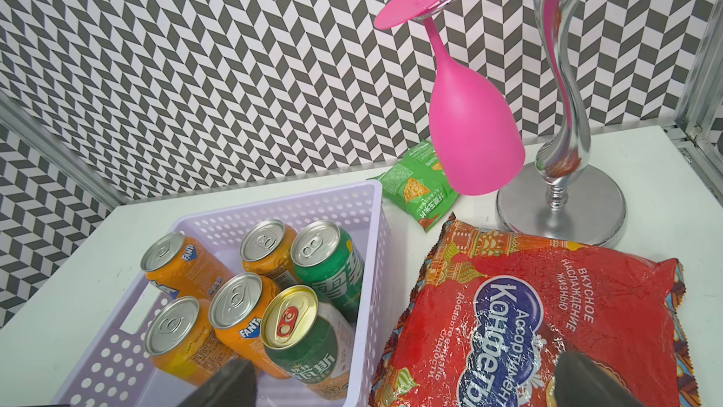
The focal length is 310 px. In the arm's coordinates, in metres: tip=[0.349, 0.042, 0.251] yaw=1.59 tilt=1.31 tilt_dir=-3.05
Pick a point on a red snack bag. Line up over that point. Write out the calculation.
Red snack bag: pixel (544, 332)
Going straight down, the gripper lands: below the picture
Gap right in the picture: about 0.087 m
Gap up in the picture: about 0.087 m
Picture right, in the arm's axes = (cos(yaw), sin(yaw)) = (cos(1.59), sin(1.59)) = (-0.019, 1.000)
Picture up, in the arm's axes = (-sin(yaw), cos(yaw)) = (-1.000, -0.019)
Move = gap right * picture right + gap up * picture up = 0.087 * (-0.019, 1.000) + 0.087 * (-1.000, -0.019) = (-0.089, 0.085) m
New position = tip + move = (0.349, 0.042) + (-0.089, 0.085) = (0.260, 0.127) m
Length of the move = sqrt((-0.089)^2 + 0.085^2) = 0.123 m
Lined up before the move (within 0.02 m)? 0.123 >= 0.02, so no
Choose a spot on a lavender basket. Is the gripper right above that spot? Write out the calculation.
Lavender basket: pixel (369, 332)
Going straight down, the gripper lands: below the picture
Gap right in the picture: about -0.067 m
Gap up in the picture: about 0.098 m
Picture right, in the arm's axes = (cos(yaw), sin(yaw)) = (cos(1.59), sin(1.59)) = (-0.019, 1.000)
Picture up, in the arm's axes = (-sin(yaw), cos(yaw)) = (-1.000, -0.019)
Move = gap right * picture right + gap up * picture up = -0.067 * (-0.019, 1.000) + 0.098 * (-1.000, -0.019) = (-0.097, -0.069) m
New position = tip + move = (0.349, 0.042) + (-0.097, -0.069) = (0.252, -0.027) m
Length of the move = sqrt((-0.097)^2 + (-0.069)^2) = 0.119 m
Lined up (within 0.02 m)? 0.119 >= 0.02, so no
